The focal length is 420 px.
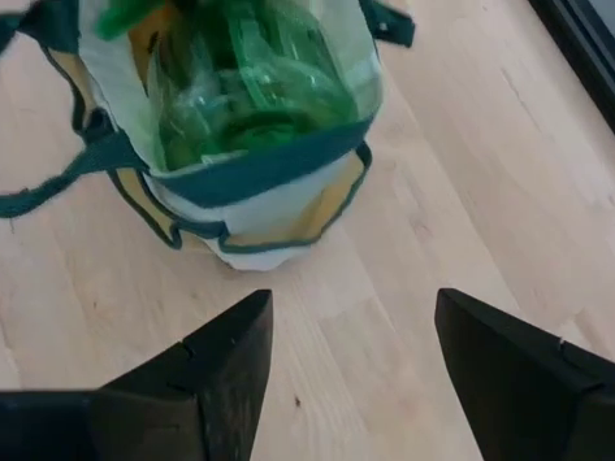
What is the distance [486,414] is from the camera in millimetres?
80

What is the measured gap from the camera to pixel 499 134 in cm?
34.2

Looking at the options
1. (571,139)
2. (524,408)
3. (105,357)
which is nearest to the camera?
(524,408)

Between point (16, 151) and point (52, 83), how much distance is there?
5.9cm

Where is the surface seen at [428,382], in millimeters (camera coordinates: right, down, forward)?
(83, 105, 285)

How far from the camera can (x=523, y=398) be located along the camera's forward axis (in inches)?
2.71

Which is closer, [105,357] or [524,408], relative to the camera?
[524,408]

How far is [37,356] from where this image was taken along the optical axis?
0.879ft

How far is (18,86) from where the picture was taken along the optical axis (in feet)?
1.03

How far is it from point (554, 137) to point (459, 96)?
0.09 metres

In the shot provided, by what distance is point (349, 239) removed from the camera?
12.09 inches

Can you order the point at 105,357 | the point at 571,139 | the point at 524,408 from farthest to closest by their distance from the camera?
the point at 571,139
the point at 105,357
the point at 524,408

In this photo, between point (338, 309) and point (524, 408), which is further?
point (338, 309)

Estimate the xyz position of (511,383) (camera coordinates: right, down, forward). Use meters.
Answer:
(0.036, 0.027, 0.072)

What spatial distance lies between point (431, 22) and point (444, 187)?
15.5 centimetres

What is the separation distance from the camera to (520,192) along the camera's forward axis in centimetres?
32.9

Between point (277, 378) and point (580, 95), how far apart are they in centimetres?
34.6

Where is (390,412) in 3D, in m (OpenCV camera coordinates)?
(0.056, 0.122, 0.278)

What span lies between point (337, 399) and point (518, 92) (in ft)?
0.95

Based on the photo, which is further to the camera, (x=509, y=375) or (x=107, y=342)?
(x=107, y=342)

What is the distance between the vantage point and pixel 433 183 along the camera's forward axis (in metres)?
0.33

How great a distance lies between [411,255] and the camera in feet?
1.01
